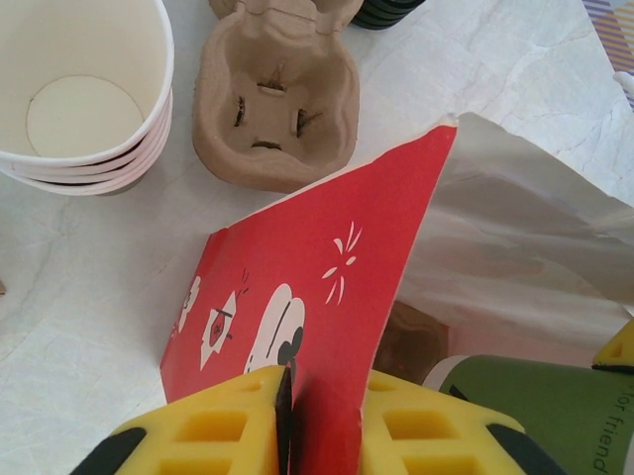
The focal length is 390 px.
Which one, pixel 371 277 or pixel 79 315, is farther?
pixel 79 315

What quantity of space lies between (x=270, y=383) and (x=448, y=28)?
442 mm

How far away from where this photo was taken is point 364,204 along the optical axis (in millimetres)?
88

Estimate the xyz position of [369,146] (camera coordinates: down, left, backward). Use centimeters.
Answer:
(-8.7, -5.4, -36.8)

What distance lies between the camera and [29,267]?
10.46 inches

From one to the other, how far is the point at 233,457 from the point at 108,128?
0.222 metres

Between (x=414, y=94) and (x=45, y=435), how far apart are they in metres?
0.420

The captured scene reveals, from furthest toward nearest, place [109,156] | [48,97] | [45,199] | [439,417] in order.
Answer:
[45,199]
[48,97]
[109,156]
[439,417]

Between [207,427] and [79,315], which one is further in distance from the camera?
[79,315]

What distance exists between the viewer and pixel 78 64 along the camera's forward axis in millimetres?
209

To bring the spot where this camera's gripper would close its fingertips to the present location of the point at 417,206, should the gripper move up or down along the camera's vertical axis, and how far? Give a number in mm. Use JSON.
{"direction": "up", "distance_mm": 41}

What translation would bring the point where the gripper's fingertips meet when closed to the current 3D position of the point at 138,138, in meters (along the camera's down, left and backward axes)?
(-0.071, 0.062, -0.044)

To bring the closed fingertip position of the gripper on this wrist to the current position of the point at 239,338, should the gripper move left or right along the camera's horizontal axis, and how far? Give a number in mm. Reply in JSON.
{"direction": "left", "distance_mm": 26}

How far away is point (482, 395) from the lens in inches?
6.38

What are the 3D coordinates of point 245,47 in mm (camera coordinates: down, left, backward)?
(-124, 43, -252)

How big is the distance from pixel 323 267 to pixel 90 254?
0.806 feet

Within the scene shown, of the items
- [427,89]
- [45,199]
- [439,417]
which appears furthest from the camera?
[427,89]

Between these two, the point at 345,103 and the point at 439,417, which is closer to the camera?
the point at 439,417

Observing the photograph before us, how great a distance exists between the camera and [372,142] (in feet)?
1.211

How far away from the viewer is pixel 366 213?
0.282ft

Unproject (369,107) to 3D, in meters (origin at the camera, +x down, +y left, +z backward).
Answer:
(-0.125, -0.055, -0.369)

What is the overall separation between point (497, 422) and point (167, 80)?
0.462 feet

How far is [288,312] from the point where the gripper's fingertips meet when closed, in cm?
2.1

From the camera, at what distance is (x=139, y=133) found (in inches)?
5.38

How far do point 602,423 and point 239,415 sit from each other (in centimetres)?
12.2

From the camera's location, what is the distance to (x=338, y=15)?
26.4cm

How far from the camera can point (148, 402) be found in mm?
290
